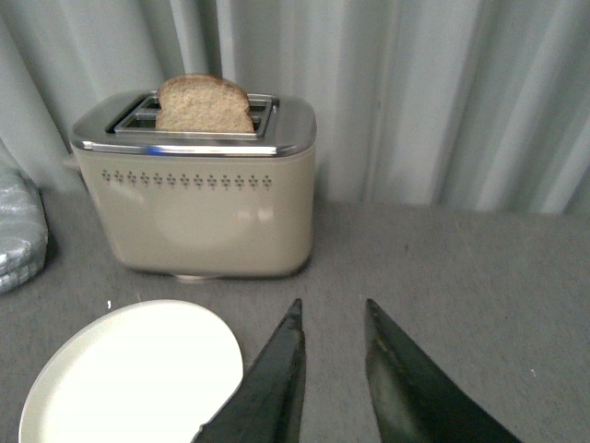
Relative to the gripper, the plate @ (146, 374) is on the left.
The bread @ (197, 101) lies at roughly 366 mm from the camera.
In the end effector frame, the vertical misalignment between the approach axis and the plate @ (146, 374) is 229 mm down.
Compared with the jaws, the bread @ (197, 101) is off to the left.
